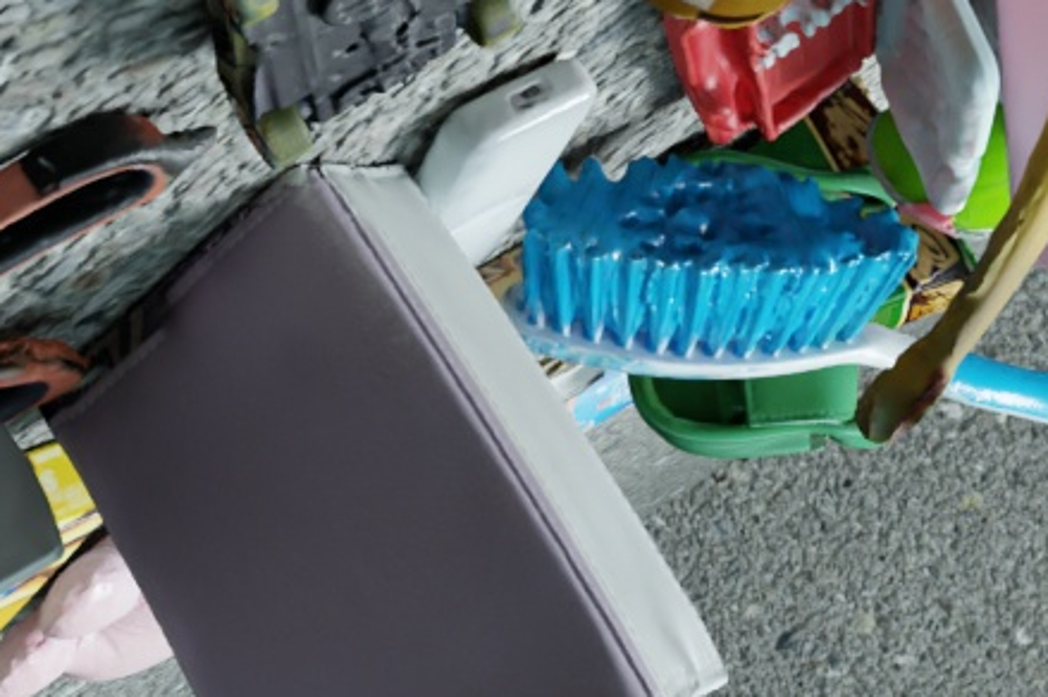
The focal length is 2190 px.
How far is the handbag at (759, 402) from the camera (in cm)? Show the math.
Edge pixels: (763, 157), (761, 457)
Actual span ≈ 13.0 cm
Span in the image = √((763 − 761)² + (457 − 157)²) = 300 px
Depth = focal length × actual span / span in the image = 2190 × 13.0 / 300 = 94.9 cm
